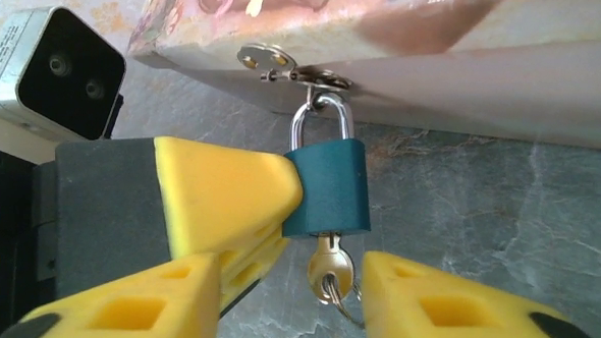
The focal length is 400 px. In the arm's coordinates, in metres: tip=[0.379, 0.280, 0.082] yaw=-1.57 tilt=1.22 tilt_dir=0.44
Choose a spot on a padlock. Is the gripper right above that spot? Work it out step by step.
Padlock: at (332, 185)
Spot straight below the gripper: (329, 277)
Gap right in the picture ~ 0.007 m
Gap up in the picture ~ 0.022 m
Picture right, in the arm's axes = (cos(yaw), sin(yaw)) = (cos(-1.57), sin(-1.57)) = (0.001, -1.000)
Picture up, in the arm's axes = (-sin(yaw), cos(yaw)) = (1.000, 0.001)
Move = gap right * picture right + gap up * picture up = 0.007 * (0.001, -1.000) + 0.022 * (1.000, 0.001) = (0.022, -0.007) m
Target = tip + move = (0.379, 0.280) + (0.022, -0.007) = (0.401, 0.273) m
Distance to move = sqrt(0.022**2 + (-0.007)**2) = 0.023 m
Lined up (within 0.02 m)? 0.023 >= 0.02, so no
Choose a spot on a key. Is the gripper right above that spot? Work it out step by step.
Key: at (329, 271)
Spot straight below the gripper: (329, 277)
Gap right in the picture ~ 0.000 m
Gap up in the picture ~ 0.001 m
Picture right, in the arm's axes = (cos(yaw), sin(yaw)) = (cos(-1.57), sin(-1.57)) = (0.001, -1.000)
Picture up, in the arm's axes = (-sin(yaw), cos(yaw)) = (1.000, 0.001)
Move = gap right * picture right + gap up * picture up = 0.000 * (0.001, -1.000) + 0.001 * (1.000, 0.001) = (0.001, 0.000) m
Target = tip + move = (0.379, 0.280) + (0.001, 0.000) = (0.380, 0.280) m
Distance to move = sqrt(0.001**2 + 0.000**2) = 0.001 m
Lined up (within 0.02 m)? 0.001 < 0.02, so yes
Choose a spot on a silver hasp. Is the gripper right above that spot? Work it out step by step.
Silver hasp: at (288, 69)
Spot straight below the gripper: (329, 277)
Gap right in the picture ~ 0.008 m, after correcting for the viewing angle (in raw pixels, the point is left of the landing spot)
Gap up in the picture ~ 0.052 m
Picture right, in the arm's axes = (cos(yaw), sin(yaw)) = (cos(-1.57), sin(-1.57)) = (0.001, -1.000)
Picture up, in the arm's axes = (-sin(yaw), cos(yaw)) = (1.000, 0.001)
Move = gap right * picture right + gap up * picture up = 0.008 * (0.001, -1.000) + 0.052 * (1.000, 0.001) = (0.052, -0.008) m
Target = tip + move = (0.379, 0.280) + (0.052, -0.008) = (0.431, 0.272) m
Distance to move = sqrt(0.052**2 + (-0.008)**2) = 0.053 m
Lined up (within 0.02 m)? 0.053 >= 0.02, so no
